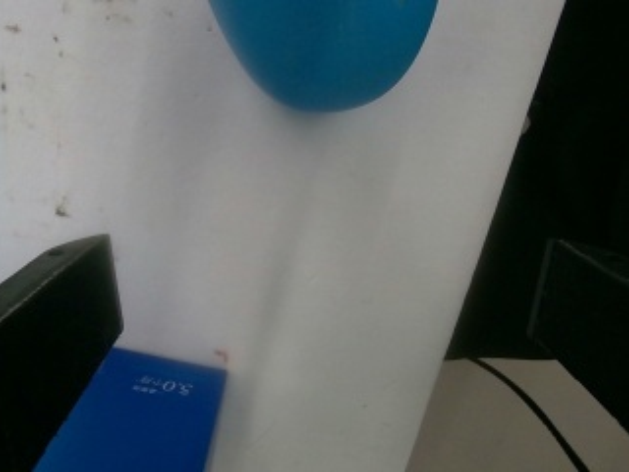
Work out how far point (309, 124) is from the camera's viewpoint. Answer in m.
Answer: 0.242
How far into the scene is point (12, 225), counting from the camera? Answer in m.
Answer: 0.248
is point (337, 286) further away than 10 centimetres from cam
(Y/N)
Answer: Y
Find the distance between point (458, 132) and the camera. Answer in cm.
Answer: 24.7
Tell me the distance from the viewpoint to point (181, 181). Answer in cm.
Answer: 24.6
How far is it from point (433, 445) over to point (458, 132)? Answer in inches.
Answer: 42.8
